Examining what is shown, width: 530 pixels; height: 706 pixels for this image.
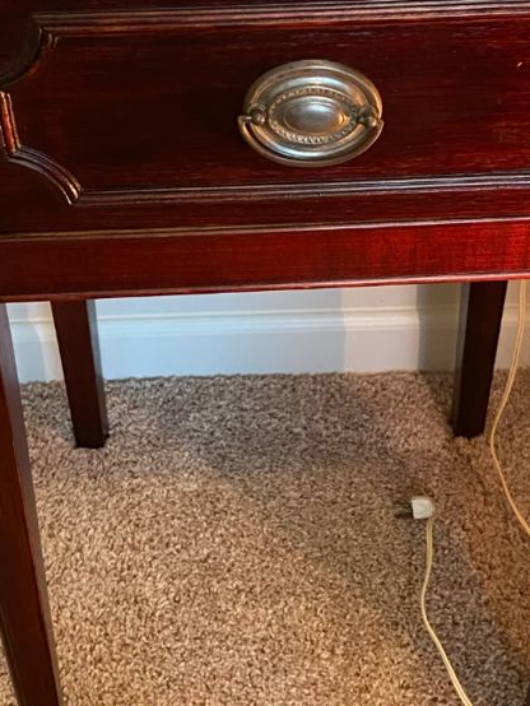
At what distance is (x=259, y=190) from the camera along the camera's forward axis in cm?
66

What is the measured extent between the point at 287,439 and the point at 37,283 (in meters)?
0.67

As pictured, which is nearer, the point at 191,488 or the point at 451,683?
the point at 451,683

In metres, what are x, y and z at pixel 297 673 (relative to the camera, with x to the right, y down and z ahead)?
(0.03, 0.30, 1.09)

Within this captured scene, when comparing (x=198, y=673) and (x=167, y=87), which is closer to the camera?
(x=167, y=87)

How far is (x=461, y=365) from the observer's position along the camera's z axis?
126cm

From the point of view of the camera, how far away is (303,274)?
2.29 feet

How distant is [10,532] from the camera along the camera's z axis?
830 mm

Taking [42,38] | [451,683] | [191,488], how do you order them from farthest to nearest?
1. [191,488]
2. [451,683]
3. [42,38]

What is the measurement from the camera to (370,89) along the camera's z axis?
61 cm

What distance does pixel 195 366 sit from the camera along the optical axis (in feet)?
4.65

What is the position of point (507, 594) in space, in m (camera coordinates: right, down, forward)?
(0.24, 0.24, 1.15)

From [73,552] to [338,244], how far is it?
2.10ft

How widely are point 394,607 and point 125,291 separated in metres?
0.56

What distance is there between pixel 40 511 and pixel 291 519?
10.5 inches

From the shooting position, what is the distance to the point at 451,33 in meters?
0.60

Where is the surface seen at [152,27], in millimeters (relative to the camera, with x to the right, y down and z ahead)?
(-57, -165, 589)

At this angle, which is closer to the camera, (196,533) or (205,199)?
(205,199)

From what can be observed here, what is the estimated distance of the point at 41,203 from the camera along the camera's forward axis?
66cm

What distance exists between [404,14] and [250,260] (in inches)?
6.9

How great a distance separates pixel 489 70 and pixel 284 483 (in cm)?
73

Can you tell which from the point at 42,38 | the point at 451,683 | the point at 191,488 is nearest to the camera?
the point at 42,38

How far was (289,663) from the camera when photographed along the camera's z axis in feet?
3.61
